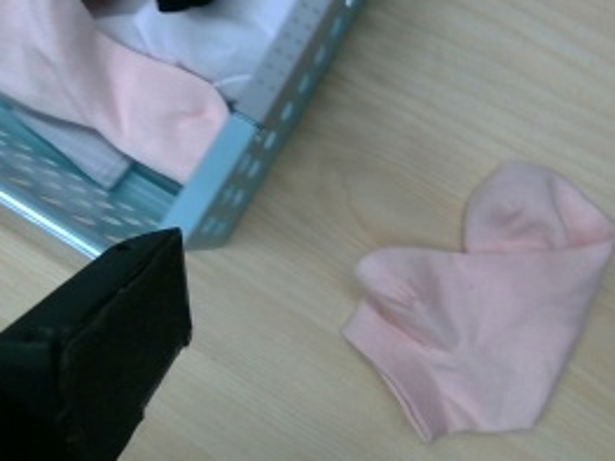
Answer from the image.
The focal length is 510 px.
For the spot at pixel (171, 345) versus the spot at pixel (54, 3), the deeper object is the spot at pixel (54, 3).
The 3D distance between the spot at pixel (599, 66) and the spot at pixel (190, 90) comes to 192 mm.
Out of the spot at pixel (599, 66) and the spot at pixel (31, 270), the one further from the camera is the spot at pixel (31, 270).
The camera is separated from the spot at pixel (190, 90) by 239 mm.
